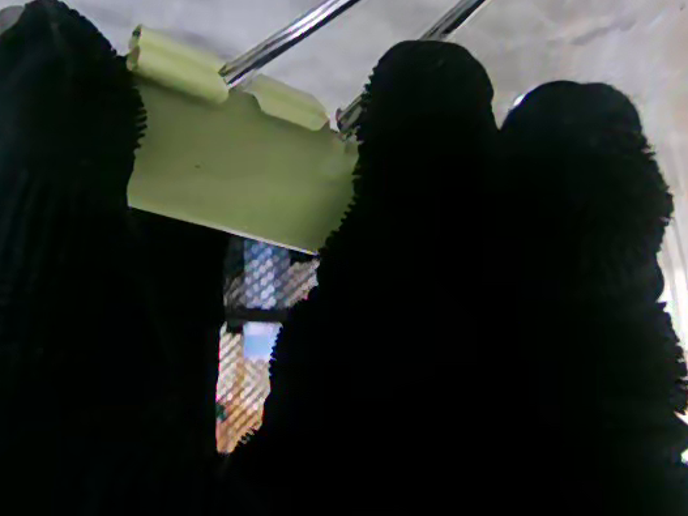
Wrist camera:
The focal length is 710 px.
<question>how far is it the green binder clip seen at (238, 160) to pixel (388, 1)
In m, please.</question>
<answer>0.041 metres</answer>
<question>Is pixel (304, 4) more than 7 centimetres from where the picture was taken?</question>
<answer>yes</answer>
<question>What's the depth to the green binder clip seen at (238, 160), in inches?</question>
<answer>5.4 inches</answer>
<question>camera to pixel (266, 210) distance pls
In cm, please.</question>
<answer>14.2 centimetres</answer>
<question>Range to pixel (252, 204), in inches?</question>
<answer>5.5 inches</answer>
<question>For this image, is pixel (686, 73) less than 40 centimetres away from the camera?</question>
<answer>yes</answer>
